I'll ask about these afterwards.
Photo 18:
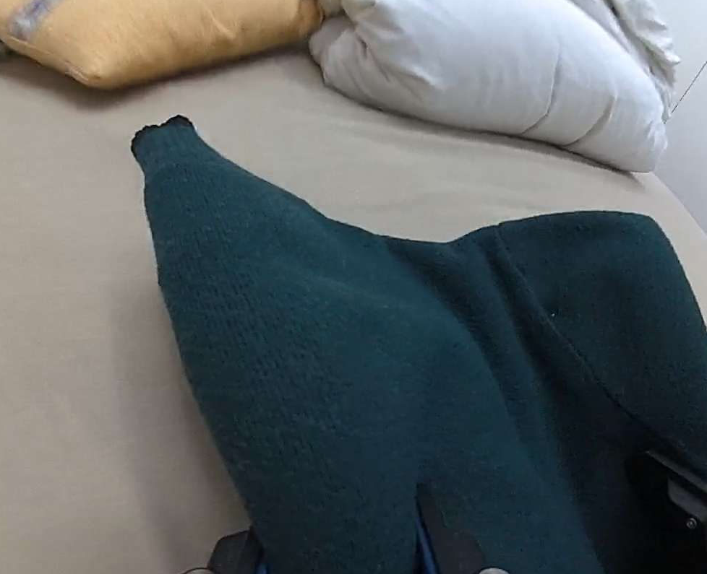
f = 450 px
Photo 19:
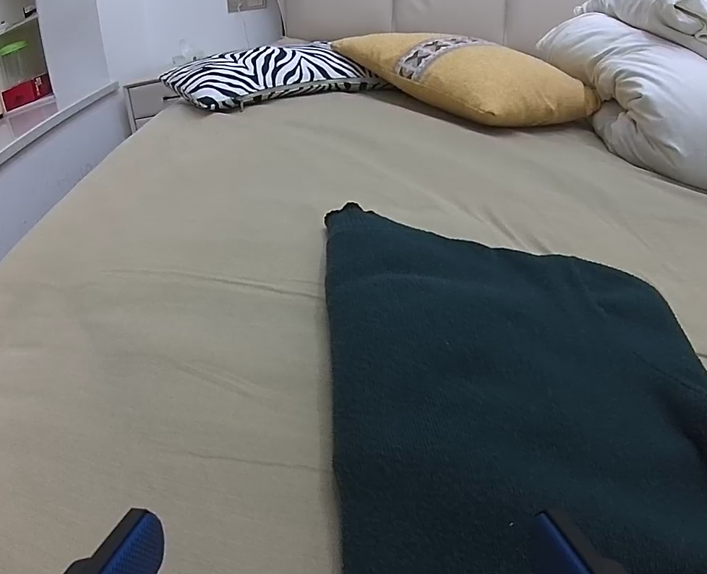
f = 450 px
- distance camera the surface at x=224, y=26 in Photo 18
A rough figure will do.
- It's roughly 46 cm from the lens.
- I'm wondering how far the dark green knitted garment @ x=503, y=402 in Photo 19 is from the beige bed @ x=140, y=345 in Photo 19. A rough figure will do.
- It's about 24 cm.
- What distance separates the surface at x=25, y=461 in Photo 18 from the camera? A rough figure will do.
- Somewhere near 15 cm.
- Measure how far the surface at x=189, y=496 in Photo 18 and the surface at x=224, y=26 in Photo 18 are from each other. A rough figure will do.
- Around 51 cm.
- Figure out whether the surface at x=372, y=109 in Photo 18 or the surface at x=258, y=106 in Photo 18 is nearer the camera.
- That would be the surface at x=258, y=106 in Photo 18.
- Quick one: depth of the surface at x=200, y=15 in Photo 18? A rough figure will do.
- The camera is 43 cm from the surface at x=200, y=15 in Photo 18.
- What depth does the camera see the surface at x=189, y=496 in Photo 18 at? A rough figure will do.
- Close to 17 cm.
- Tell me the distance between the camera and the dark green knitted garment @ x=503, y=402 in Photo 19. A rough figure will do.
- 24 cm or so.
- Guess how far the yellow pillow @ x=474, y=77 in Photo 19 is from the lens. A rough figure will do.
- Approximately 67 cm.
